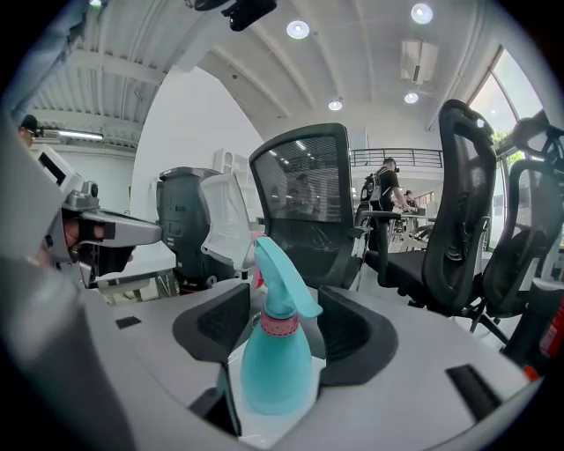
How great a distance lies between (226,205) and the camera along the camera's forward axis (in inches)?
29.99

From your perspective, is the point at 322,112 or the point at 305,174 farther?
the point at 322,112

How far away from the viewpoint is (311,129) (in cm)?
36.2

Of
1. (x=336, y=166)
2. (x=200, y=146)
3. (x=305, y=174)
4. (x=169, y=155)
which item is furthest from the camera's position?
(x=200, y=146)

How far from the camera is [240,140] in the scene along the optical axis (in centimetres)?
274.7

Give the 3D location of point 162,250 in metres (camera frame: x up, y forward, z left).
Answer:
(-0.134, 0.510, 0.581)

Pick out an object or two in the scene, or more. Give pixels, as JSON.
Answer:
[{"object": "blue-green spray bottle", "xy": [269, 352]}]

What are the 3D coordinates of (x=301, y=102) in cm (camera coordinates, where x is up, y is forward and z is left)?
(549.5, 482.2, -87.3)

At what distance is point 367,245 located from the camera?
0.68 meters

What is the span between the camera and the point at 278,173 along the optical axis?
1.762ft

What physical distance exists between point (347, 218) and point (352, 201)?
0.202ft

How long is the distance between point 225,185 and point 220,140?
239.7cm

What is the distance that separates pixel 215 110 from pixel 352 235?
3.29 m

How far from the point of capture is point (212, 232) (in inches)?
36.83

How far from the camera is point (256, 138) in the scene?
321.1 cm

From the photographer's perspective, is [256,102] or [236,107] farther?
[256,102]

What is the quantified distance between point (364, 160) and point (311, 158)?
18.297ft

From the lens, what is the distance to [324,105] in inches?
180.58
